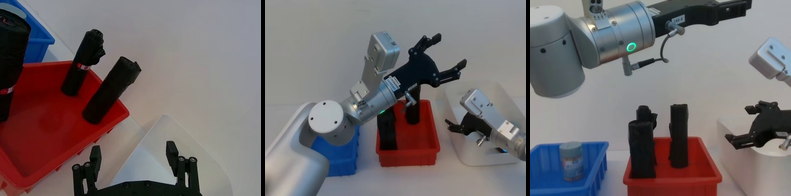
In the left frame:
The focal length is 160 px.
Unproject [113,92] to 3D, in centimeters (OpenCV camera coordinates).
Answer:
(-3.1, -1.1, 31.1)

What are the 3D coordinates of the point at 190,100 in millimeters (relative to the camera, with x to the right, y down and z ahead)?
(145, 5, 383)

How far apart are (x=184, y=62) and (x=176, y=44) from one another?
4.5 cm

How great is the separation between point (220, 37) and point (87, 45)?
0.265 m

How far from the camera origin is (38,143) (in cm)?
26.9

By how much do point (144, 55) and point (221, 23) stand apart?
0.177 meters

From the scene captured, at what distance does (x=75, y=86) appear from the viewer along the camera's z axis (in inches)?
14.31

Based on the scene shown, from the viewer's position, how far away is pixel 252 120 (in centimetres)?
33.0

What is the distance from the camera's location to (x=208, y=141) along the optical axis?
0.387 m

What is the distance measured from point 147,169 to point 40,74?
0.994 feet

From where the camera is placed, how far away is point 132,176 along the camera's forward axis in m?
0.331

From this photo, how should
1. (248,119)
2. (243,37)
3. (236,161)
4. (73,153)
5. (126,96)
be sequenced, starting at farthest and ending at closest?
1. (126,96)
2. (236,161)
3. (248,119)
4. (243,37)
5. (73,153)

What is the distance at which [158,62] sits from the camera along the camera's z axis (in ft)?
1.304

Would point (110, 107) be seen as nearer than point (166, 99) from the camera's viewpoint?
Yes

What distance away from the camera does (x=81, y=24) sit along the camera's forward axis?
475 mm

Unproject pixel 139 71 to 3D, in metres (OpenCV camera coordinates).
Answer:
(0.018, -0.049, 0.297)

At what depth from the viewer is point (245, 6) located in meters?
0.292

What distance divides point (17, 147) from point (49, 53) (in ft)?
0.957

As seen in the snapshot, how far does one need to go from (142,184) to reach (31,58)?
0.380 m

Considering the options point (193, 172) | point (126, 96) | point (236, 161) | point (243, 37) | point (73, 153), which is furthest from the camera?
point (126, 96)

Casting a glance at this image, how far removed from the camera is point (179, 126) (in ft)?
1.177

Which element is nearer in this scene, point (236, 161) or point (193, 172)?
point (193, 172)
